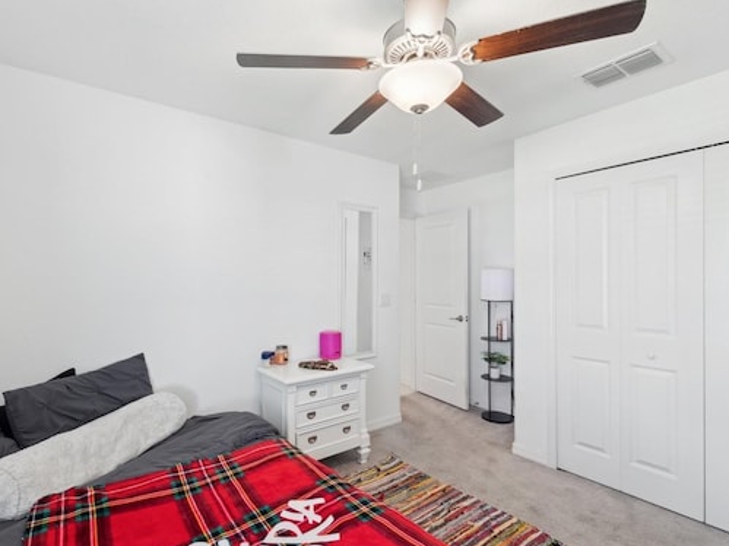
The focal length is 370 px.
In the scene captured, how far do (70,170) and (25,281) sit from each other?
0.67 m

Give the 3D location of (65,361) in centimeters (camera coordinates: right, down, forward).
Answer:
(-170, 50, 194)

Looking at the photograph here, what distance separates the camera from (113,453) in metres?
1.59

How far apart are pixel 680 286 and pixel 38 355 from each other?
372 cm

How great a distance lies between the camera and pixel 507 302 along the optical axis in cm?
396

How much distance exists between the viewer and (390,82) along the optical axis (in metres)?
1.37

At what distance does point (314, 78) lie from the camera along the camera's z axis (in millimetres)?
2082

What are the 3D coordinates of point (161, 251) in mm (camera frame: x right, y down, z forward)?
(-1346, -137, 2323)

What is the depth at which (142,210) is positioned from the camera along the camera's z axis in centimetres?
226

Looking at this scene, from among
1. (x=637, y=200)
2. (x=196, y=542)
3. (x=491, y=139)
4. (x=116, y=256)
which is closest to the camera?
(x=196, y=542)

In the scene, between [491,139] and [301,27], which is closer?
[301,27]

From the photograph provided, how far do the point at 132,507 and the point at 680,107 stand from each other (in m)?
3.43

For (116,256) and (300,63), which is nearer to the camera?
(300,63)

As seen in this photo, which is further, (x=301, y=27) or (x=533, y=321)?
(x=533, y=321)

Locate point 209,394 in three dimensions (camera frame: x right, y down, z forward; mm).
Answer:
(-1097, 860, 2475)

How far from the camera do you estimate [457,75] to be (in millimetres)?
1346

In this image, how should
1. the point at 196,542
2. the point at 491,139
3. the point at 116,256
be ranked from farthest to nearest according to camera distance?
the point at 491,139 > the point at 116,256 > the point at 196,542

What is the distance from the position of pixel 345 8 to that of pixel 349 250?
203 centimetres

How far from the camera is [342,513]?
1240 mm

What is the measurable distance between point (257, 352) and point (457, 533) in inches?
68.1

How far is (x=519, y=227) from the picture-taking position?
3.06m

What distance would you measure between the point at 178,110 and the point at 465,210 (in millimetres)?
2967

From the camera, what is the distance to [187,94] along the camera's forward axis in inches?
87.6
